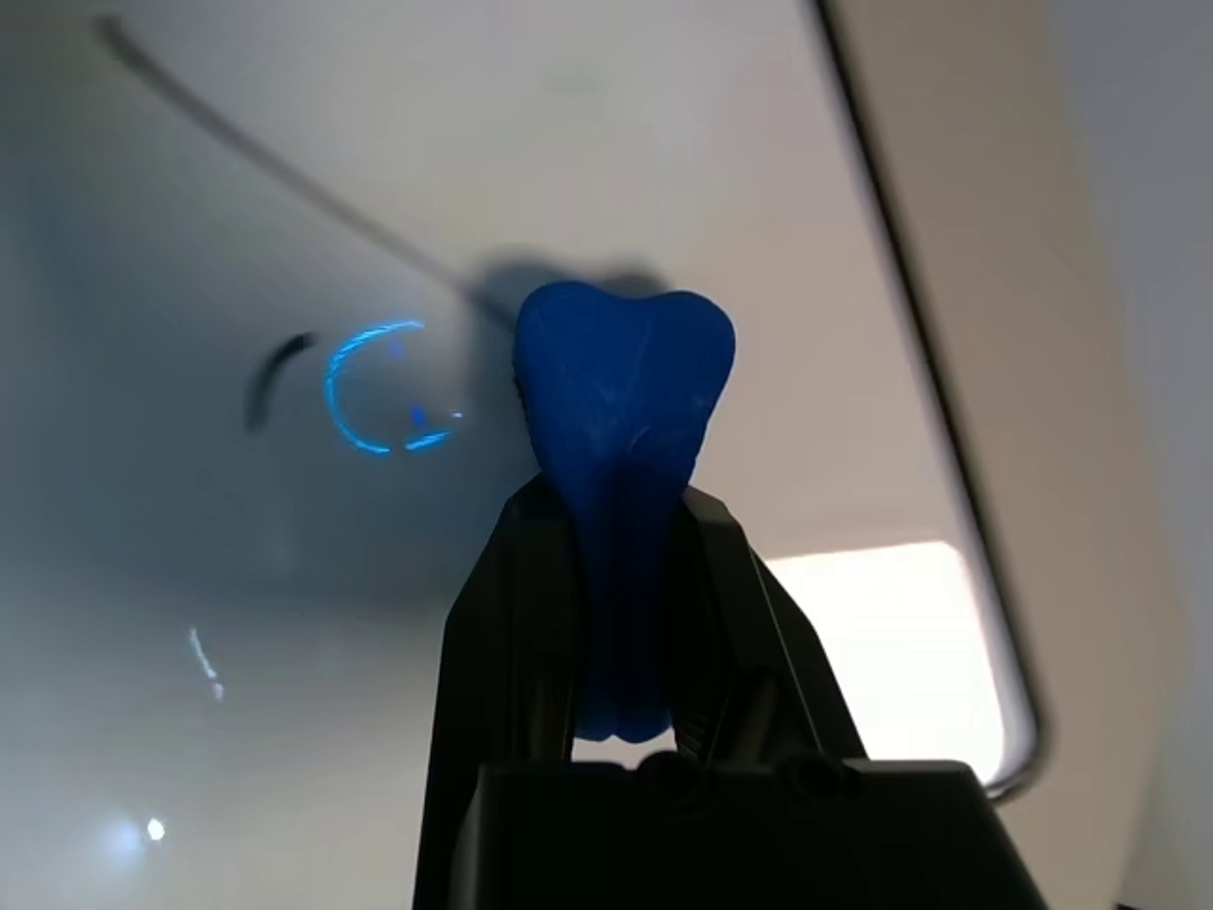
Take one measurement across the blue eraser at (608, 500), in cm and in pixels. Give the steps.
True size ≈ 7.3 cm
Endpoints: (585, 738), (629, 297)
Size in pixels = √((629 - 585)² + (738 - 297)²) = 443 px
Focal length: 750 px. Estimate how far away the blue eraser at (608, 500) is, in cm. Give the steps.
Depth = focal length × true size / size in pixels = 750 × 7.3 / 443 = 12.4 cm
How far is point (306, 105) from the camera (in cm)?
13.6
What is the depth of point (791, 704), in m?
0.085
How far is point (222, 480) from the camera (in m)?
0.141
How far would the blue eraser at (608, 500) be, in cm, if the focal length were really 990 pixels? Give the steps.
Depth = focal length × true size / size in pixels = 990 × 7.3 / 443 = 16.3 cm
